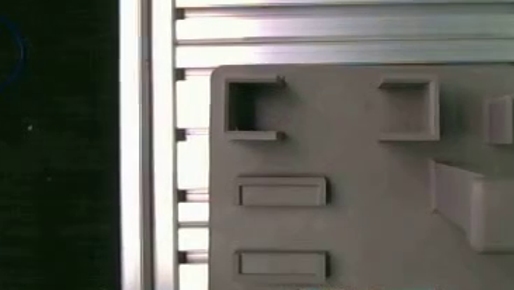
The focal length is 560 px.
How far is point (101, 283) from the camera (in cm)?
121.6
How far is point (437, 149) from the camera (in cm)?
35.7
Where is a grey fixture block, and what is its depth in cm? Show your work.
Pixel: (499, 213)
Endpoints: (479, 250), (492, 180)
Apparent size = √((492 − 479)² + (250 − 180)²) = 71 px
True size ≈ 2.8 cm
Distance from the camera = focal length × true size ÷ apparent size = 560 × 2.8 ÷ 71 = 22.1 cm
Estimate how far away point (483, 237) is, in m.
0.218
